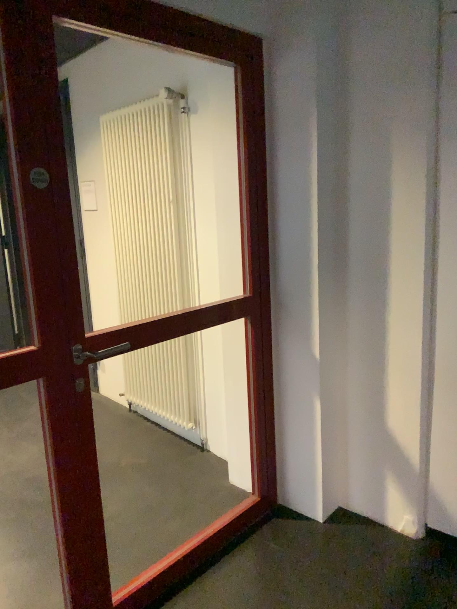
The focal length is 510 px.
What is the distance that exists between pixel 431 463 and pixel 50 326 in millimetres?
1662

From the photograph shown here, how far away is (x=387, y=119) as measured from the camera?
2016 millimetres

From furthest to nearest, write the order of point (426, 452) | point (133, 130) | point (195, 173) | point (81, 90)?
point (81, 90), point (133, 130), point (195, 173), point (426, 452)

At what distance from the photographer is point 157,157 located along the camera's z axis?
2898 millimetres

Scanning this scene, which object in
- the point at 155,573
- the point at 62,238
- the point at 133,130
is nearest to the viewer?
the point at 62,238

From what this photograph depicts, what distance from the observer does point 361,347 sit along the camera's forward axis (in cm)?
227

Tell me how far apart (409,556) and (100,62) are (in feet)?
11.3

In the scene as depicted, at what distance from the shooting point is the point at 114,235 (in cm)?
347

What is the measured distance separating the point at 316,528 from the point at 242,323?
1.00 meters

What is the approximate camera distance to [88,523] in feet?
5.54

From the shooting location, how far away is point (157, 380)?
3295mm

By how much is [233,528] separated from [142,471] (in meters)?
0.84

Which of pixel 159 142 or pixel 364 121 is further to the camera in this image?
pixel 159 142

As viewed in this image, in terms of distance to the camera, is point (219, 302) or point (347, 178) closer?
point (347, 178)

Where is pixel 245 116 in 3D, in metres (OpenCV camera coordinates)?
(0.08, -0.78, 2.17)

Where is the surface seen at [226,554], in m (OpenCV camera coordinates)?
(-0.01, 1.11, 2.19)

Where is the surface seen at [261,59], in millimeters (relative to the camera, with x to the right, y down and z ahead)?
(148, -1025, 2172)

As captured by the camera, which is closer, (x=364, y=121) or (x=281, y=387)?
(x=364, y=121)

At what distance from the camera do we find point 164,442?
3.28 metres

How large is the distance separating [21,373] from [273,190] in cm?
132

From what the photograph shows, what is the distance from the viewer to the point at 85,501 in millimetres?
1677

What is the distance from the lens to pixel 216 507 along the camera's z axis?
2549mm

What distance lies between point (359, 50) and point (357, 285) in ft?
3.18
